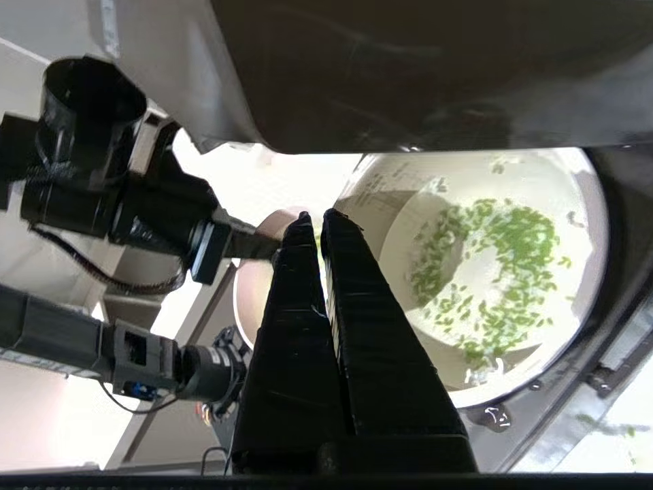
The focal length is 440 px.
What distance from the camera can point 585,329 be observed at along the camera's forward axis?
26.6cm

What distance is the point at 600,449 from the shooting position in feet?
1.19

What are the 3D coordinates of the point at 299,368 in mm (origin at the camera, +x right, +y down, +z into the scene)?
(-5, 23, 80)

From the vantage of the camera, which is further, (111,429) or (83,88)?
(111,429)

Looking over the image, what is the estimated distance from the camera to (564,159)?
290 mm

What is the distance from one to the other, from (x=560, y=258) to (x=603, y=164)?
0.10 m

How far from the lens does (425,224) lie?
47.7 centimetres

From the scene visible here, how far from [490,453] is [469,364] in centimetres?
12.1

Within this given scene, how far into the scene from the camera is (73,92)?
0.25 meters

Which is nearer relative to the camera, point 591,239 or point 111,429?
point 591,239

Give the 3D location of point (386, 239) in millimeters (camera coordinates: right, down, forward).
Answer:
(63, -6, 477)

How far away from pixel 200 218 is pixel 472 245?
0.844ft

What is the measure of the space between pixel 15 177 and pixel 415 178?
33.8 centimetres

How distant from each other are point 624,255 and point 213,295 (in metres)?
0.81

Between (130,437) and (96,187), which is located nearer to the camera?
(96,187)

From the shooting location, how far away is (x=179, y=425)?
112.7cm

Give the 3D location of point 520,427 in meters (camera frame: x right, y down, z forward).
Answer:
(0.117, 0.111, 0.275)

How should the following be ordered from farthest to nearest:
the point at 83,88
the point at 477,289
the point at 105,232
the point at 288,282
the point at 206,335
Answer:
the point at 206,335 → the point at 477,289 → the point at 105,232 → the point at 83,88 → the point at 288,282

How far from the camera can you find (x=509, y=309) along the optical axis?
1.277 ft

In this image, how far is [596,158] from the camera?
0.927ft

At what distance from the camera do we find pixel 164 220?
32.3cm

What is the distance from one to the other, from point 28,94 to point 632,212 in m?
1.29

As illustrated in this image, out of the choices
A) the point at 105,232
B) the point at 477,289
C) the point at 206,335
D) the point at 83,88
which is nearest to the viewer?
the point at 83,88
